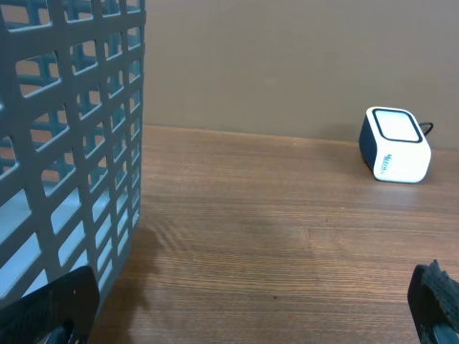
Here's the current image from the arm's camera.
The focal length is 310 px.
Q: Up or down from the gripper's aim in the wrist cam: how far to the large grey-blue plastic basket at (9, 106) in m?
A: up 0.047
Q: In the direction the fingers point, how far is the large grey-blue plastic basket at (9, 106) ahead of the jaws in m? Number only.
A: 0.029
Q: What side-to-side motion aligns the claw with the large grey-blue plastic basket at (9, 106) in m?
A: left 0.080
